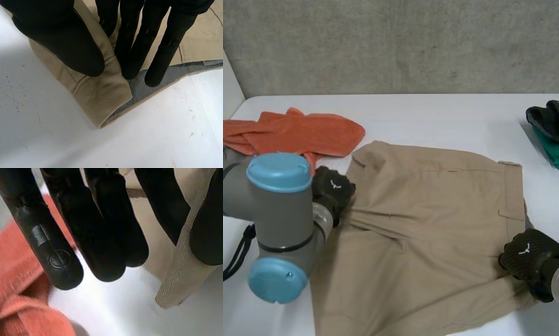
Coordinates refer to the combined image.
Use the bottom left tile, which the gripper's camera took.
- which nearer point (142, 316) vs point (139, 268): point (142, 316)
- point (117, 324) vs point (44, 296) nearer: point (117, 324)
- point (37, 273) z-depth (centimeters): 28.5
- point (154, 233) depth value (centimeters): 22.0
